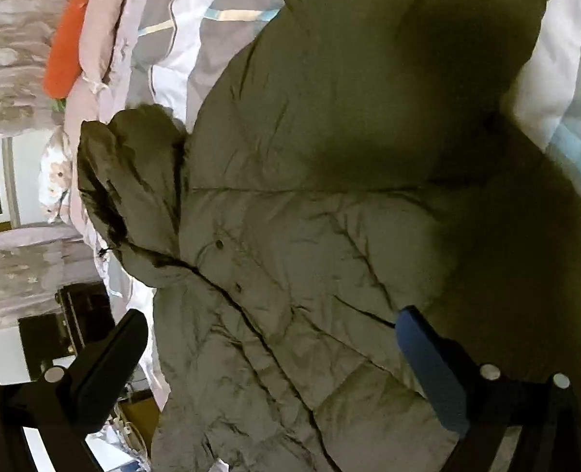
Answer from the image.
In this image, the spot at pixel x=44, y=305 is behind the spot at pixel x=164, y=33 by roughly 116.1 cm.
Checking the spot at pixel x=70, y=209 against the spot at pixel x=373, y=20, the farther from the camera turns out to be the spot at pixel x=70, y=209.
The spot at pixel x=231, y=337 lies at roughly 36.1 cm from the camera.
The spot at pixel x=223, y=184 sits 29.9 cm from the camera.
